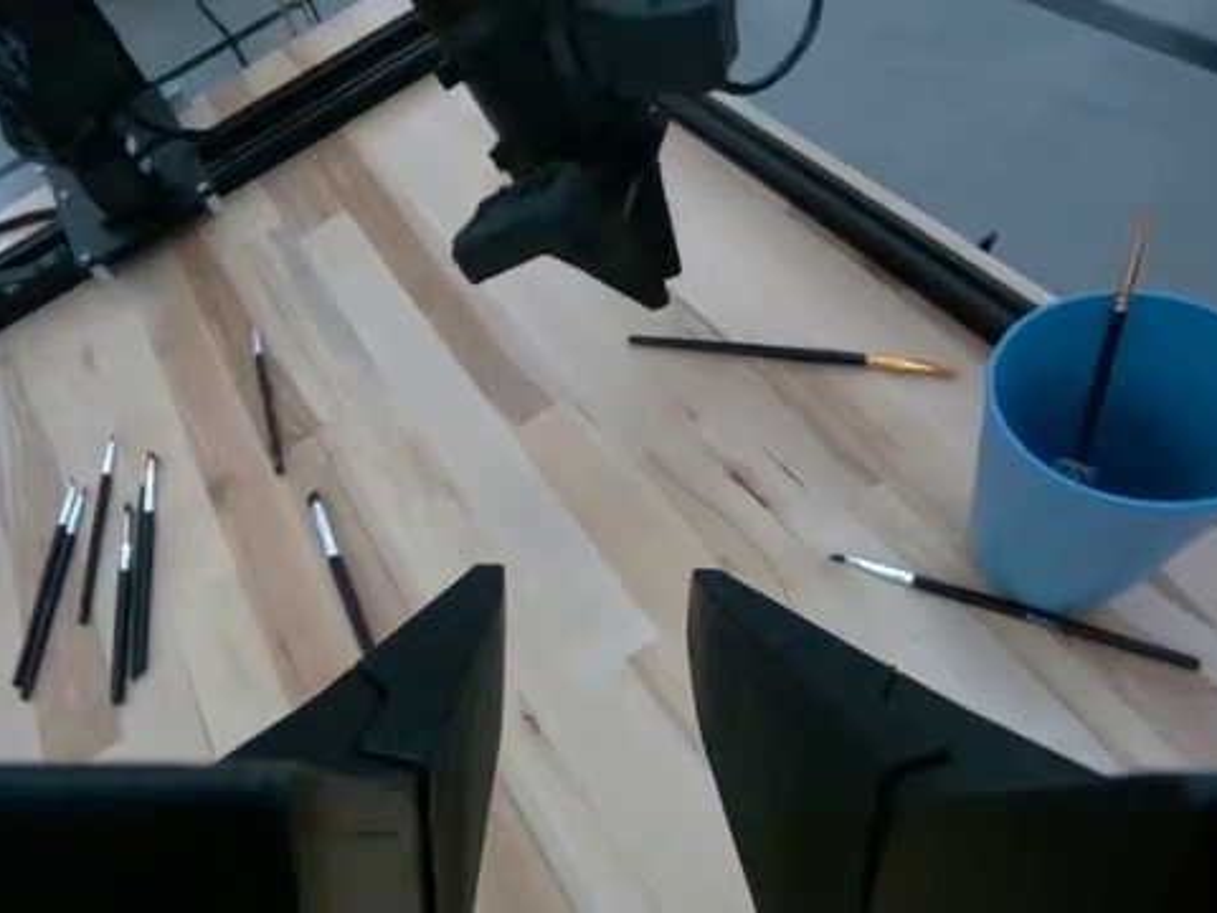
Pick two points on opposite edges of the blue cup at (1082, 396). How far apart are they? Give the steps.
Physical size ≈ 8.9 cm
Endpoints: (1025, 315), (1187, 542)
Size in pixels = √((1187 - 1025)² + (542 - 315)²) = 279 px
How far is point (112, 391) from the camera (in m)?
0.59
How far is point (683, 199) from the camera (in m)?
0.54
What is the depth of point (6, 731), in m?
0.46
